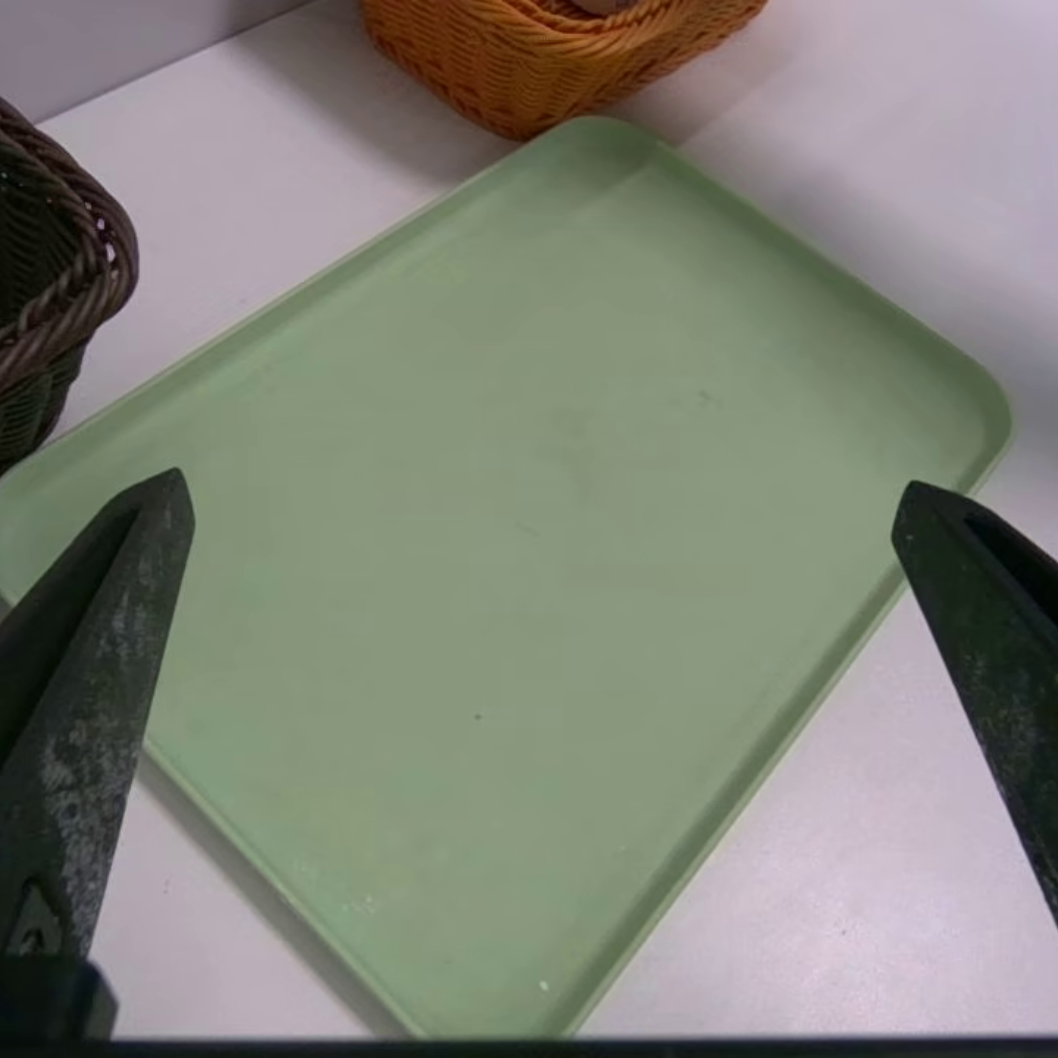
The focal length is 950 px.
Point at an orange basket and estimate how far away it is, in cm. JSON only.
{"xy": [523, 60], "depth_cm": 43.0}
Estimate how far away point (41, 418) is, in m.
0.34
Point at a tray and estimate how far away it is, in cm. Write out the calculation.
Position in the image: (550, 445)
Edge pixels: (304, 285), (765, 774)
Apparent size = sqrt((765 - 304)^2 + (774 - 285)^2) = 672 px
Physical size ≈ 27.4 cm
Depth = focal length * physical size / apparent size = 950 * 27.4 / 672 = 38.7 cm
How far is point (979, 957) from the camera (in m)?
0.32
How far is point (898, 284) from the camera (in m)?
0.48
